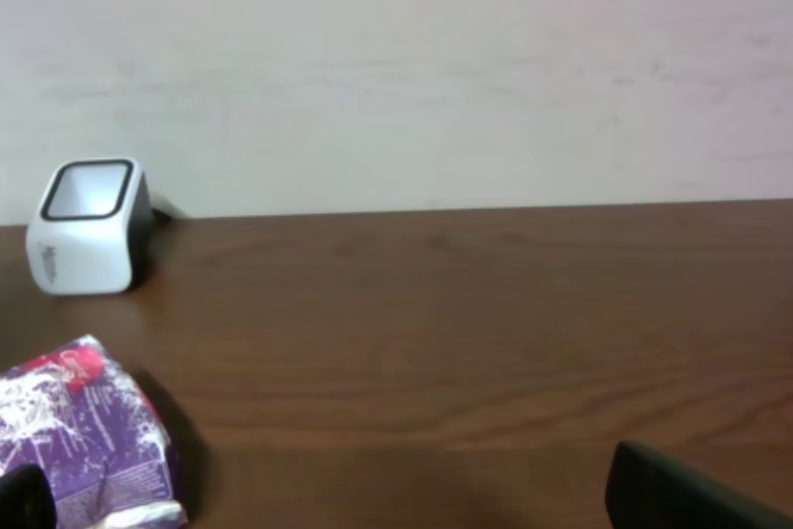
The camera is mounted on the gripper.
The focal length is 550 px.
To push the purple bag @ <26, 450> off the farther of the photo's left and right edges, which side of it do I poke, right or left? left
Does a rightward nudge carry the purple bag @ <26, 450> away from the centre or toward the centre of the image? toward the centre
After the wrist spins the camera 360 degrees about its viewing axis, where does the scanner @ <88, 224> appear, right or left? left
